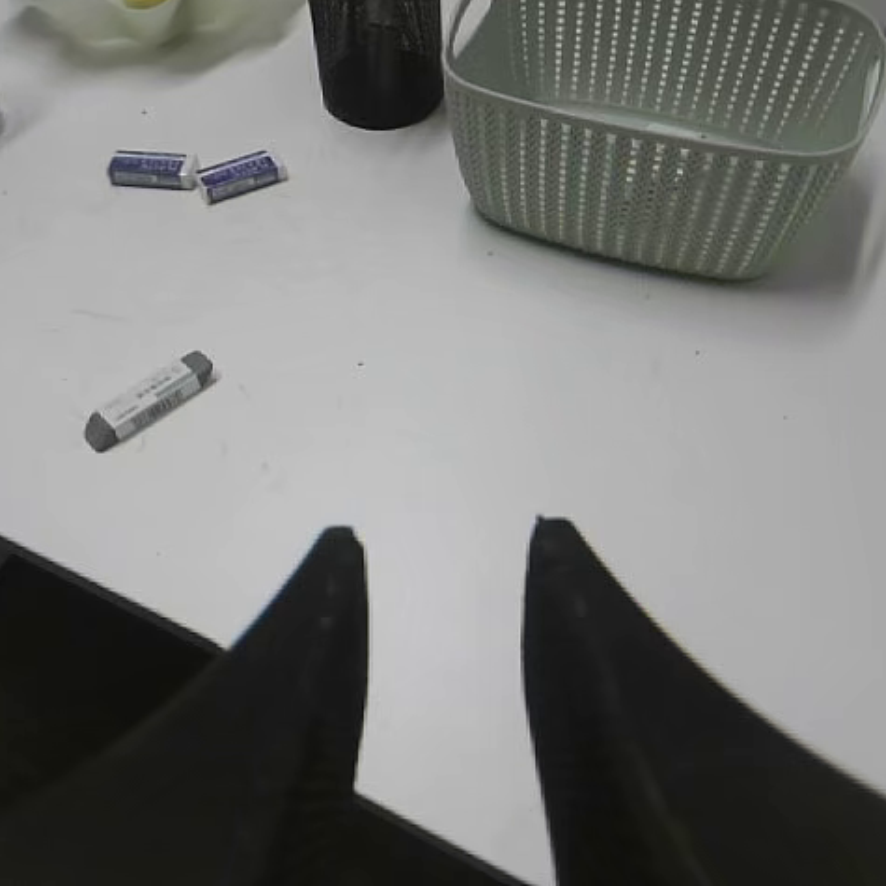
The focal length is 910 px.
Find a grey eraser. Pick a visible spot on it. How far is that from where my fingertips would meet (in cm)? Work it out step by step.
Where the fingertips would meet: pixel (449, 595), depth ≈ 12.1 cm
Grey eraser: pixel (148, 401), depth ≈ 42.6 cm
Forward = object depth - fingertip depth = 42.6 - 12.1 = 30.5 cm
Right of the fingertips ≈ -14.3 cm
Down from the fingertips ≈ -2.6 cm
Straight-line distance = √(forward² + right² + down²) = √(30.5² + (-14.3)² + (-2.6)²) = 33.8 cm
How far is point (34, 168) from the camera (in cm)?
53.6
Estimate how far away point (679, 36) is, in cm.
52.0
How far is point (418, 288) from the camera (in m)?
0.474
